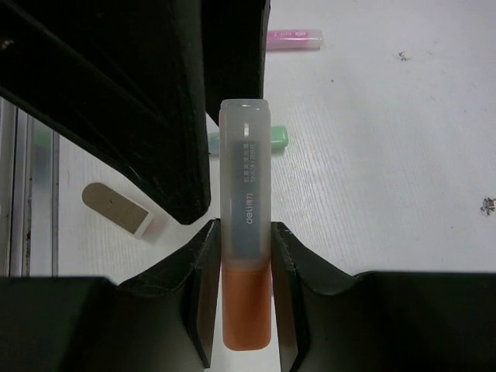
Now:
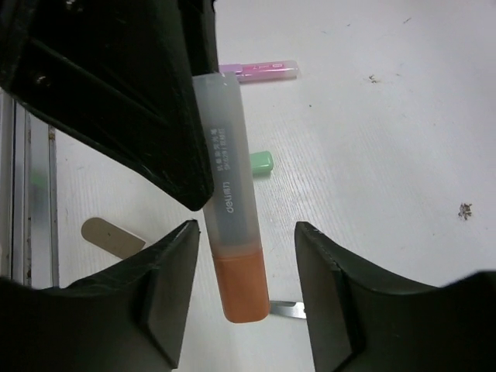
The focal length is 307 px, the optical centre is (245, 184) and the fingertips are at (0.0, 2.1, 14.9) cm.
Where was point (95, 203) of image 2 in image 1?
[98, 168]
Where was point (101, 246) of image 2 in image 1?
[102, 212]
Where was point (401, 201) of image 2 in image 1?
[420, 189]
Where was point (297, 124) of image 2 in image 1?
[317, 99]
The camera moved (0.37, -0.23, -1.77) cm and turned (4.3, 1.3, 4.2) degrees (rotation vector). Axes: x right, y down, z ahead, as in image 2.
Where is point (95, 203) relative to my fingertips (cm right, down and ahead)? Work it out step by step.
In image 1: (98, 168)
Lens distortion: small
With the camera's turn undone = (98, 168) rotated by (-4.3, -1.3, -4.2) degrees = (89, 202)
Disparity in x = 89 − 95 = -6 px, too small to triangulate
Depth ≈ 33.4 cm
Right of the camera ≈ -16.5 cm
Down from the camera ≈ 2.1 cm
Offset = (right, down, depth) − fingertips = (-16.5, 2.1, 33.4) − (0.0, 2.1, 14.9) = (-16.5, 0.0, 18.5) cm
Would closing now pinch that exact spot? no
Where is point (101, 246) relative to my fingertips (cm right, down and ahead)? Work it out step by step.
In image 1: (102, 212)
Lens distortion: small
With the camera's turn undone = (102, 212) rotated by (-4.3, -1.3, -4.2) degrees = (95, 247)
Disparity in x = 95 − 101 = -6 px, too small to triangulate
Depth ≈ 28.0 cm
Right of the camera ≈ -13.3 cm
Down from the camera ≈ 5.7 cm
Offset = (right, down, depth) − fingertips = (-13.3, 5.7, 28.0) − (0.0, 2.1, 14.9) = (-13.3, 3.6, 13.1) cm
Would closing now pinch that exact spot? no
